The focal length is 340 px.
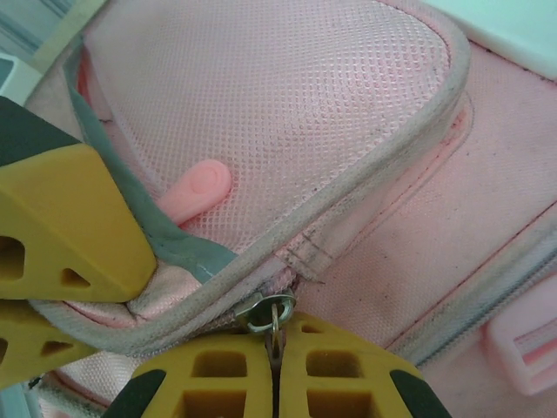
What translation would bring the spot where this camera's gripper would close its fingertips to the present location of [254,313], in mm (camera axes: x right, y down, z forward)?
(-7, -12, -17)

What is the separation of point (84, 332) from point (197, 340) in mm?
23

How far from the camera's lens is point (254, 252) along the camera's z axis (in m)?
0.075

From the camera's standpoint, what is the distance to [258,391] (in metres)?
0.058

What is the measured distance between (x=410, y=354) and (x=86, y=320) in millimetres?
95

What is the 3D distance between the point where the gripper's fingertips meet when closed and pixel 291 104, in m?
0.067

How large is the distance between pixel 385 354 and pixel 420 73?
0.075 meters

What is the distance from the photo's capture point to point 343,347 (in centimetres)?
7.2

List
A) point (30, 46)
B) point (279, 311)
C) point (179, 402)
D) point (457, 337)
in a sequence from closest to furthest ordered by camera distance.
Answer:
point (179, 402) < point (279, 311) < point (457, 337) < point (30, 46)

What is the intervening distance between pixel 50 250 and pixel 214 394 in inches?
1.60

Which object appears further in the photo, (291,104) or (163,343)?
(291,104)

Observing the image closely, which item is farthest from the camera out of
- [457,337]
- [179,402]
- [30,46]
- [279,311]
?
[30,46]

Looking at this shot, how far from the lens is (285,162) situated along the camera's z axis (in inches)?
3.71

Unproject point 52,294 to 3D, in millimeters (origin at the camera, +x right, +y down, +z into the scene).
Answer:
(-45, 17, 67)

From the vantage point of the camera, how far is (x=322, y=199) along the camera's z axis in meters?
0.083

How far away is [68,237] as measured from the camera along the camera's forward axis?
0.065 m

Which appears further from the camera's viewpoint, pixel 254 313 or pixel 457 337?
pixel 457 337

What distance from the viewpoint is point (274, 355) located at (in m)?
0.070

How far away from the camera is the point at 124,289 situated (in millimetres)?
72

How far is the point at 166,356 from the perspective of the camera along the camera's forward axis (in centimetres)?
6.8

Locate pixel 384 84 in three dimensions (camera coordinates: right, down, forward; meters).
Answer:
(0.029, -0.035, 0.095)

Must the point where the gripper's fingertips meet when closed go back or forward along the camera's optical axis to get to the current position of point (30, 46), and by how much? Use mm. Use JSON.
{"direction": "forward", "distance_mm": 418}

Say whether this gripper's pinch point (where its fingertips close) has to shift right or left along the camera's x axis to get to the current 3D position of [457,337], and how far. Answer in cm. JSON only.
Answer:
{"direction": "right", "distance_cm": 5.6}

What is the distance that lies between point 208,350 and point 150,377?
0.013 meters

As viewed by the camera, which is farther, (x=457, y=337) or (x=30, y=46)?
(x=30, y=46)

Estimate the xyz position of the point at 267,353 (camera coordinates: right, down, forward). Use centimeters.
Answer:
(-0.3, 3.0, 7.0)
